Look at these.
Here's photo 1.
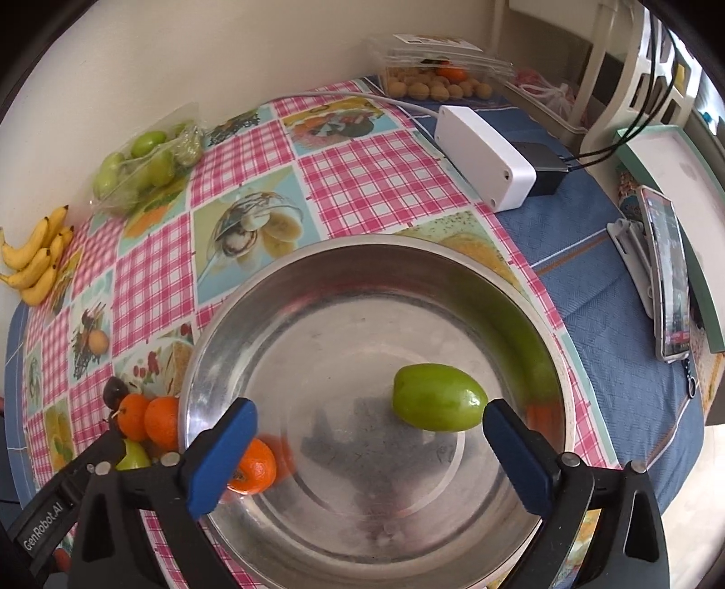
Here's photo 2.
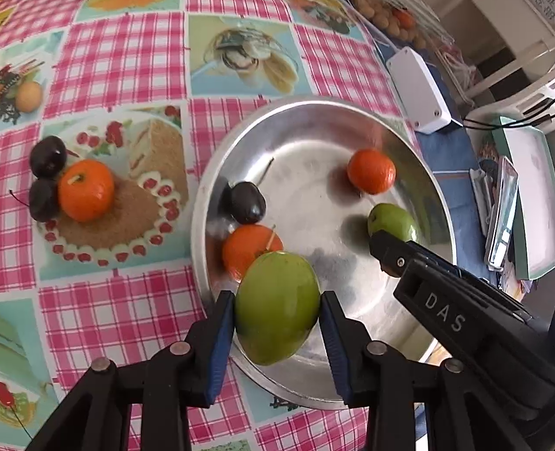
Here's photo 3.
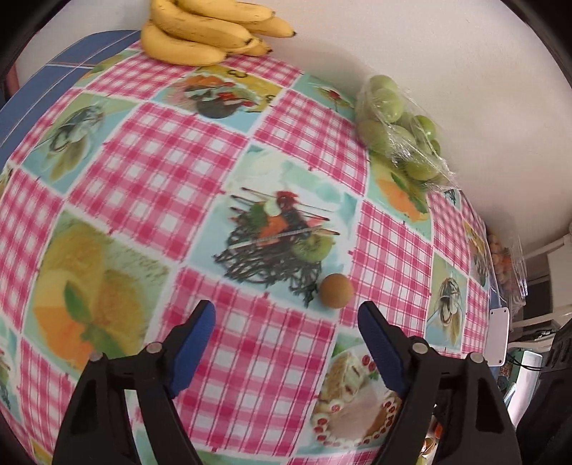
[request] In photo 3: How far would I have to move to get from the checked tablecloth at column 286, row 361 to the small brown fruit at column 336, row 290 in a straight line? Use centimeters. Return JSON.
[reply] {"result_cm": 6.4}
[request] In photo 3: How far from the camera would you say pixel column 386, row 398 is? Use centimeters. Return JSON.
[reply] {"result_cm": 16.0}
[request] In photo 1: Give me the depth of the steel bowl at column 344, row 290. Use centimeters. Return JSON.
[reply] {"result_cm": 18.6}
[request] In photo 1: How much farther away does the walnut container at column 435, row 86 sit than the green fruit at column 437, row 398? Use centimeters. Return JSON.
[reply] {"result_cm": 16.4}
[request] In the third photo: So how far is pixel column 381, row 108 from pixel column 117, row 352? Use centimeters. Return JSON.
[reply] {"result_cm": 33.1}
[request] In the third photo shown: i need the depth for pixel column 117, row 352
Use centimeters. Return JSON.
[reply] {"result_cm": 10.2}
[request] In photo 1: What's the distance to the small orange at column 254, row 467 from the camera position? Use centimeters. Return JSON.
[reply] {"result_cm": 12.3}
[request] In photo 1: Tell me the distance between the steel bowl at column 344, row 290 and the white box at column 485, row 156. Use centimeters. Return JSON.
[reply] {"result_cm": 16.0}
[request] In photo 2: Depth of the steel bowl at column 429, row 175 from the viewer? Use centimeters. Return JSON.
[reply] {"result_cm": 22.6}
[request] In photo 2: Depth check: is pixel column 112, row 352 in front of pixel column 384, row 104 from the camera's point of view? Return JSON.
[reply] {"result": true}
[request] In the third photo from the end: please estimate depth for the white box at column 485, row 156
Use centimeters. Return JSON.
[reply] {"result_cm": 19.5}
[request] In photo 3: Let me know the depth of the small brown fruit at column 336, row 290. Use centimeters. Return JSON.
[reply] {"result_cm": 15.1}
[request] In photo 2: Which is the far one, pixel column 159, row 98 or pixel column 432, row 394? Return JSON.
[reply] {"result": "pixel column 159, row 98"}
